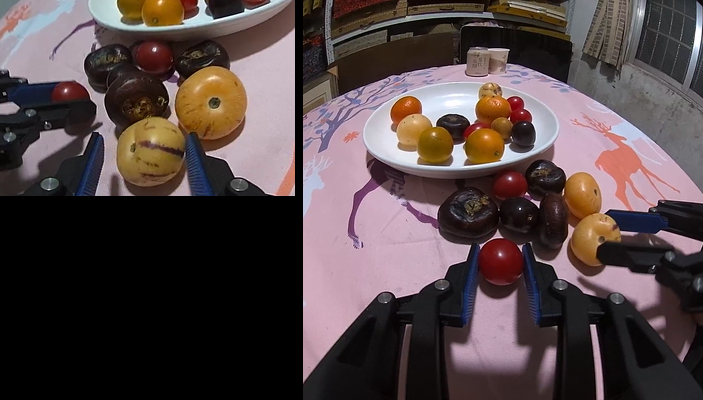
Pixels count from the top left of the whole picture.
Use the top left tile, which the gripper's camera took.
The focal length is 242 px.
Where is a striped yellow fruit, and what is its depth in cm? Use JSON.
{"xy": [151, 151], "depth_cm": 11.4}
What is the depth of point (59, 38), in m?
0.309
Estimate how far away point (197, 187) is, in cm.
9.0
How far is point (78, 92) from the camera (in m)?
0.173
